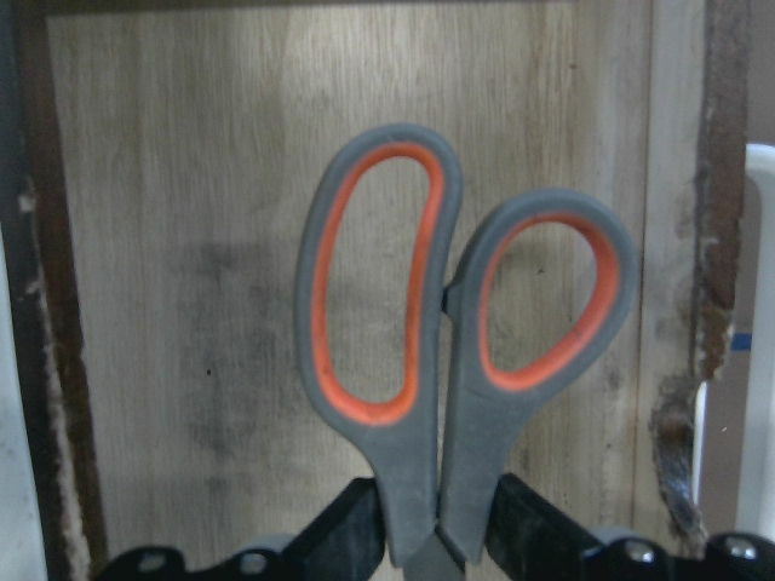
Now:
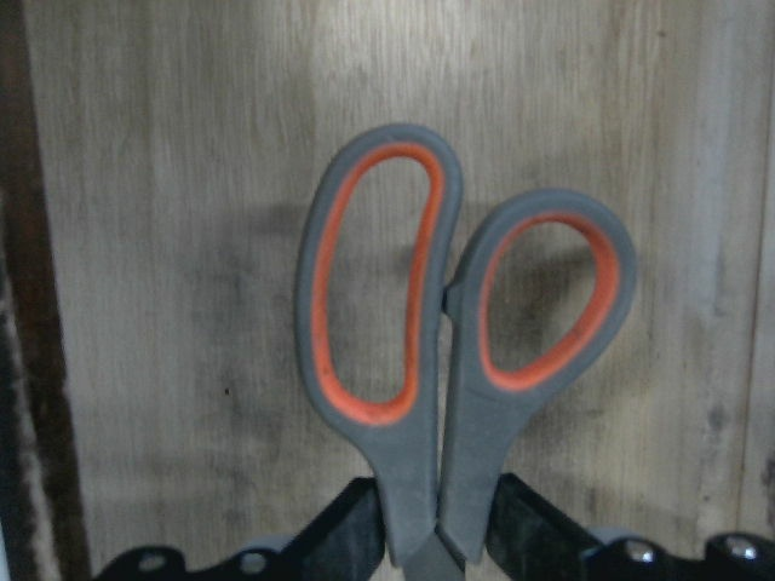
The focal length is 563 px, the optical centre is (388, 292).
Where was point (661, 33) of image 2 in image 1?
[573, 65]
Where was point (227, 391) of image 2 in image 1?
[209, 372]
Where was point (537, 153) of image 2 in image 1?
[472, 164]
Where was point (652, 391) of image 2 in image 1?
hidden
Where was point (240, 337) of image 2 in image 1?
[220, 323]
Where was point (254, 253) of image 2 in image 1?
[233, 250]
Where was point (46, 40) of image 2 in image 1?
[47, 65]
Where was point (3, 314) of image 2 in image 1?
[37, 291]
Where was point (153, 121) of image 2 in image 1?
[142, 136]
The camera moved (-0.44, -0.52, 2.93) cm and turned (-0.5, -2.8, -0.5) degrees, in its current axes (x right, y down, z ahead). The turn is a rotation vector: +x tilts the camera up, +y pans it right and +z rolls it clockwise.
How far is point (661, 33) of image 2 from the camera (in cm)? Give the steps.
Same point in image 1: (573, 65)
Lens distortion: small
With the camera's turn undone = (573, 65) rotated by (0.5, 2.8, 0.5) degrees = (607, 57)
Disparity in x = 607 − 661 = -54 px
Pixels from centre = 607 − 388 = 219 px
Depth = (focal length × move right − pixels from centre × move ahead) / disparity = (563 × (-0.44) − 219 × 2.93) / (-54) = (-247.72 − 641.67) / (-54) = -889.39 / (-54) = 16.5 cm
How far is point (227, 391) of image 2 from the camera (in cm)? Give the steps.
Same point in image 1: (209, 372)
Lens distortion: small
With the camera's turn undone = (209, 372) rotated by (0.5, 2.8, 0.5) degrees = (238, 364)
Disparity in y = 364 − 391 = -27 px
Pixels from centre = 364 − 292 = 72 px
Depth = (focal length × move down − pixels from centre × move ahead) / disparity = (563 × (-0.52) − 72 × 2.93) / (-27) = (-292.76 − 210.96) / (-27) = -503.72 / (-27) = 18.7 cm
